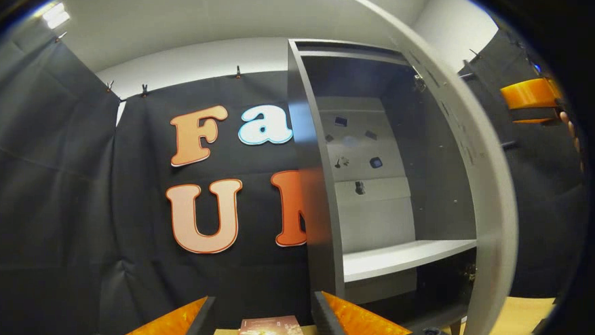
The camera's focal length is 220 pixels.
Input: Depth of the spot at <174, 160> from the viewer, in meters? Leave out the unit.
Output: 0.788
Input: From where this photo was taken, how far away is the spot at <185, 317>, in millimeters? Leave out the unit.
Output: 86
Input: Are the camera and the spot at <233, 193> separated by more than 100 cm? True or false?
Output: False.
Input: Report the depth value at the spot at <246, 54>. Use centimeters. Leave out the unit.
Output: 179.4
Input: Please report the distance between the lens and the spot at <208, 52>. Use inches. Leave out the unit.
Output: 68.4
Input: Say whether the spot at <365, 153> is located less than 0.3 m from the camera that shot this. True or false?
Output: False.
